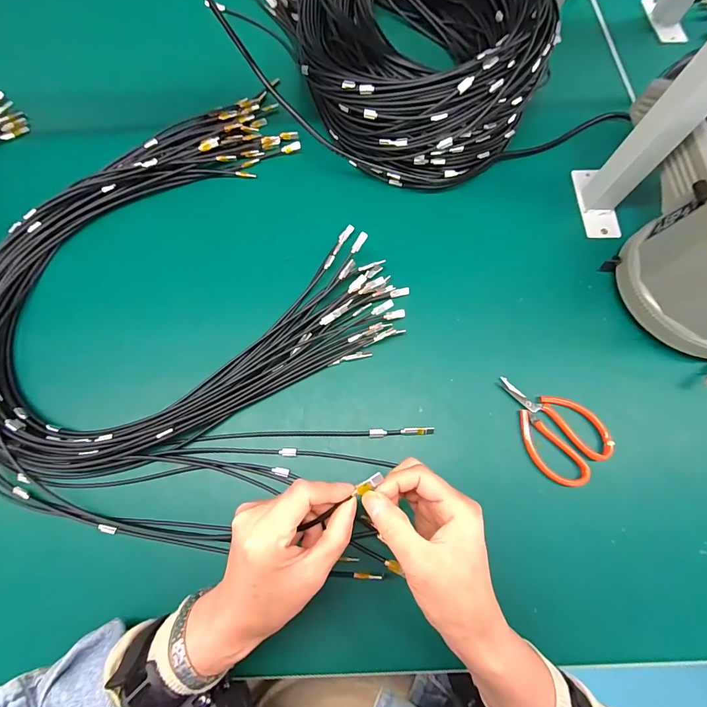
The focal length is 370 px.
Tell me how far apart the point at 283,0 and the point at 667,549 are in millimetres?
859

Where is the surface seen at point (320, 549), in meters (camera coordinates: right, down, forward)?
(-0.022, 0.127, 0.237)

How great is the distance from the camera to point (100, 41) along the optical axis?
1.891 ft

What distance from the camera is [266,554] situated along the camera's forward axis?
0.216 m

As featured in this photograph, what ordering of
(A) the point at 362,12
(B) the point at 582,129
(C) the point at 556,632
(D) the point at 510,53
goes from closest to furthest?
(C) the point at 556,632 → (D) the point at 510,53 → (A) the point at 362,12 → (B) the point at 582,129

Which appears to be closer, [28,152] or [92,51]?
[28,152]

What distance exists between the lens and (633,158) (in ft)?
1.272

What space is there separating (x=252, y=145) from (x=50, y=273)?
29.8cm

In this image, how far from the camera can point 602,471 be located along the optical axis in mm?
358

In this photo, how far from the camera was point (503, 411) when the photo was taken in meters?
0.378

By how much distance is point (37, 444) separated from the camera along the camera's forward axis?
13.75 inches

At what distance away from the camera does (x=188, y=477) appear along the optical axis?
357 mm

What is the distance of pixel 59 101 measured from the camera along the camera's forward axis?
1.767ft

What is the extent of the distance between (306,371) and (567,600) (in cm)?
31.3

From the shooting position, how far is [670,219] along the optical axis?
1.282ft

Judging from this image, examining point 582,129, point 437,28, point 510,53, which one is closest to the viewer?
point 510,53

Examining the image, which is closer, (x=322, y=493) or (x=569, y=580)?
(x=322, y=493)

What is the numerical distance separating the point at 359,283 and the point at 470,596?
0.934 feet

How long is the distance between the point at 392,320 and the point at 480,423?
0.138m

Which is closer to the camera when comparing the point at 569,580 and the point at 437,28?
the point at 569,580

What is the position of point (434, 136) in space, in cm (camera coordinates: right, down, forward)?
(9.0, -24.5, 41.8)

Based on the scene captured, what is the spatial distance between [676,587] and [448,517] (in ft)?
0.835

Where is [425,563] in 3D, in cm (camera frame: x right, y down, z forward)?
(4.3, 12.9, 22.7)
